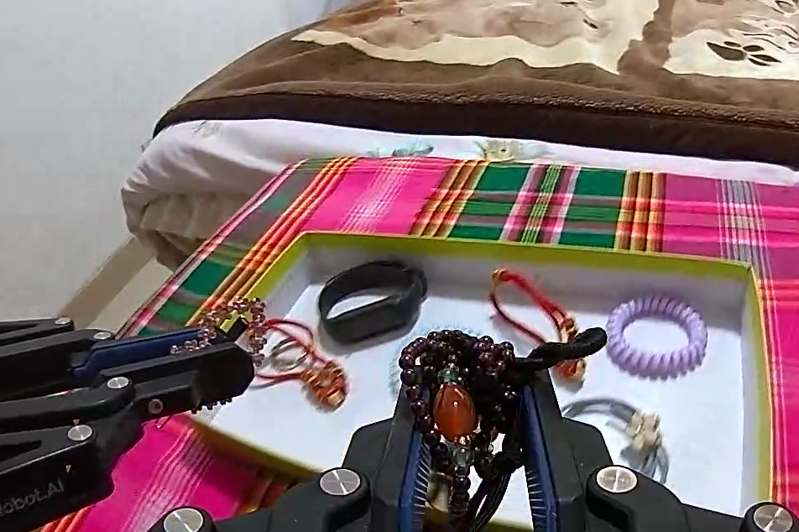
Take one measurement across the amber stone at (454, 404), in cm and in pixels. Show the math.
Actual size ≈ 1.2 cm
Endpoints: (454, 383), (454, 440)
Size in pixels = 440 − 383 = 57 px
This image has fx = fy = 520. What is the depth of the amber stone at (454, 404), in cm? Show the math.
Depth = focal length × actual size ÷ size in pixels = 520 × 1.2 ÷ 57 = 10.9 cm
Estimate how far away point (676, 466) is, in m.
0.20
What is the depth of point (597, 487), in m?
0.08
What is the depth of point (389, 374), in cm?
26.7
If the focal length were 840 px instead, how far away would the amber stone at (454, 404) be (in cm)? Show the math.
Depth = focal length × actual size ÷ size in pixels = 840 × 1.2 ÷ 57 = 17.7 cm
